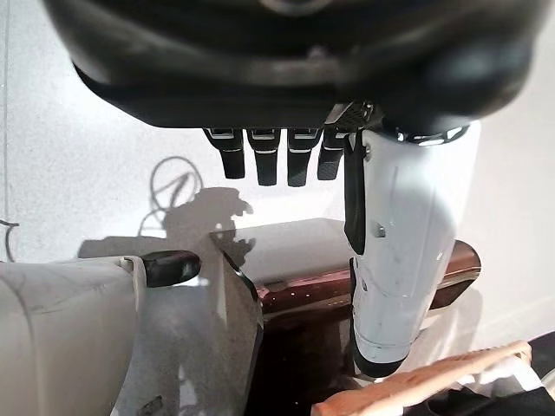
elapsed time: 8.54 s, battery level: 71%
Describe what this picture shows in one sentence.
A robot's black fingers and white arm parts are seen up close over a pale surface, with a glossy reddish-brown object below and an open box at the bottom right.
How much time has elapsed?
8.54 s
Tell me the distance from the camera to the point at (214, 204).
About 577mm
Judge whether the spot at pixel (303, 294) lies more than 400mm away from the camera. Reply YES or NO.
NO
Quick check: how far is the spot at pixel (303, 294) from the point at (179, 165)?
About 427mm
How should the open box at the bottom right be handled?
Hold it by its outer sides and keep it upright so that nothing spills out.
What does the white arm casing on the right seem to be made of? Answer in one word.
Plastic
